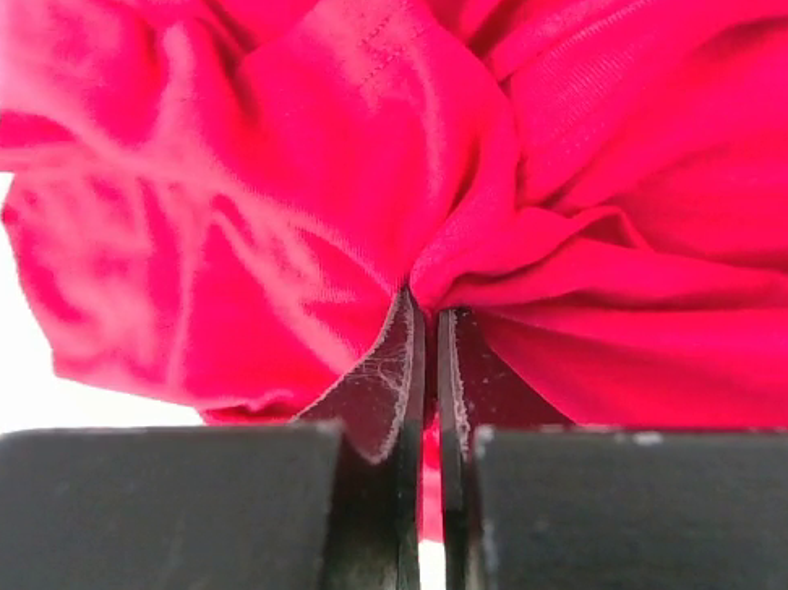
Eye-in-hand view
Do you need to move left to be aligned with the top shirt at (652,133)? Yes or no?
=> no
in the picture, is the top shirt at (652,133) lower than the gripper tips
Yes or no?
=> no
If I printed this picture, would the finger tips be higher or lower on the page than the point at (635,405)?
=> higher
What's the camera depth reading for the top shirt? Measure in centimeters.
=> 12.4
